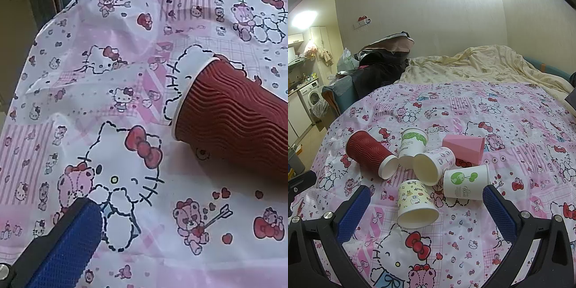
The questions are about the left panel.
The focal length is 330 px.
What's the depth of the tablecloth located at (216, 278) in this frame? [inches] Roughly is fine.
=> 9 inches
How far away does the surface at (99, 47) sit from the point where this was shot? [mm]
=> 431 millimeters
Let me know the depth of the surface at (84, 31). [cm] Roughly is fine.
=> 44 centimeters
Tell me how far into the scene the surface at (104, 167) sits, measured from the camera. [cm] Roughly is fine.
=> 31 centimeters
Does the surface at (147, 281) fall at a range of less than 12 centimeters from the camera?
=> no
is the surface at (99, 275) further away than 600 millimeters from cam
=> no
